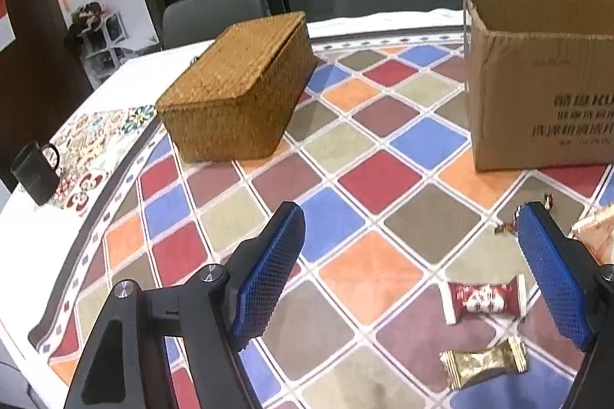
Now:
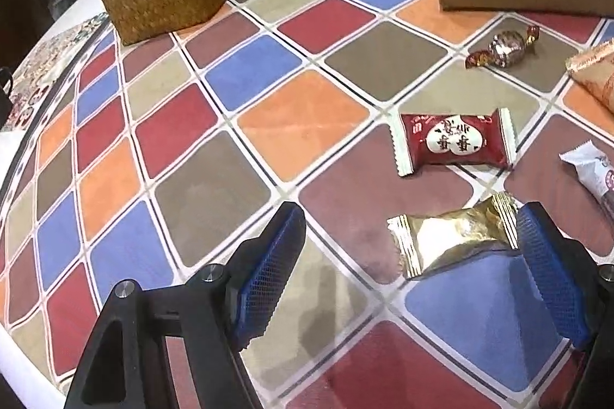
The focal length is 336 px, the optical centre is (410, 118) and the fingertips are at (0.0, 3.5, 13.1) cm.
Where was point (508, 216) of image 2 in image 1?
[517, 350]
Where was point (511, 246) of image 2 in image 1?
[518, 369]
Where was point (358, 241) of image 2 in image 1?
[419, 367]
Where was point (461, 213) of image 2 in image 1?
[487, 350]
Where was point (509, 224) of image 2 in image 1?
[517, 356]
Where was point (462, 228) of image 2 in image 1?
[488, 359]
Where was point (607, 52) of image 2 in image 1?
[604, 216]
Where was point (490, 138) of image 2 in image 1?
[509, 302]
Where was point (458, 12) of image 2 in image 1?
[489, 173]
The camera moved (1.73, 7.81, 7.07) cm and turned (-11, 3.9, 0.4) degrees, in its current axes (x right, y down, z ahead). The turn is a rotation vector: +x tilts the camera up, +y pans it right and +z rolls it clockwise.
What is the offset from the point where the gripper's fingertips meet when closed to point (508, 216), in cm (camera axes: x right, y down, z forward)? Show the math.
Same point in image 1: (517, 350)
Lens distortion: too large to triangulate
Estimated depth ≈ 14.2 cm
Right of the camera ≈ 4.4 cm
Down from the camera ≈ 4.4 cm
From the fingertips = (right, down, depth) - fingertips = (4.4, 4.4, 14.2) - (0.0, 3.5, 13.1) = (4.4, 0.9, 1.1) cm
Between the fingers? maybe
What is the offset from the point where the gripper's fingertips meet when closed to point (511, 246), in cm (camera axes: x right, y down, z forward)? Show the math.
Same point in image 1: (518, 369)
Lens distortion: too large to triangulate
Estimated depth ≈ 13.3 cm
Right of the camera ≈ 4.3 cm
Down from the camera ≈ 5.5 cm
From the fingertips = (right, down, depth) - fingertips = (4.3, 5.5, 13.3) - (0.0, 3.5, 13.1) = (4.3, 2.0, 0.2) cm
Between the fingers? no
